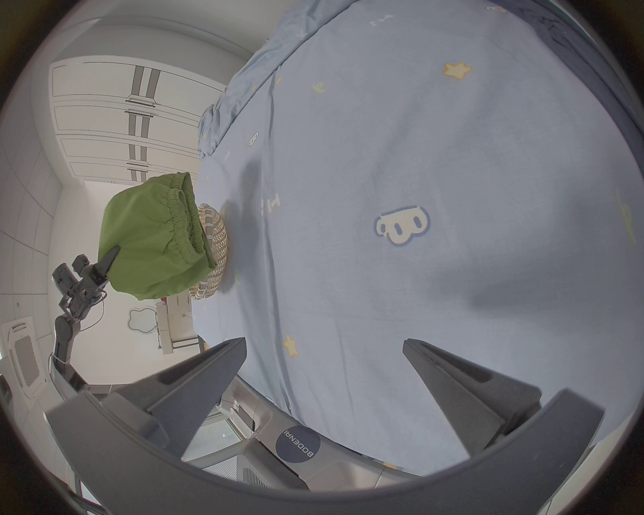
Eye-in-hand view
The range from the camera to the surface at (413, 272) is 14 cm.
Along the camera's viewing axis, the surface at (314, 256) is 23 cm out.
The surface at (224, 347) sits 7 cm from the camera.
The depth of the surface at (283, 332) is 26 cm.
The distance between the lens and the surface at (399, 138) is 15 cm.
The surface at (296, 211) is at a depth of 25 cm.
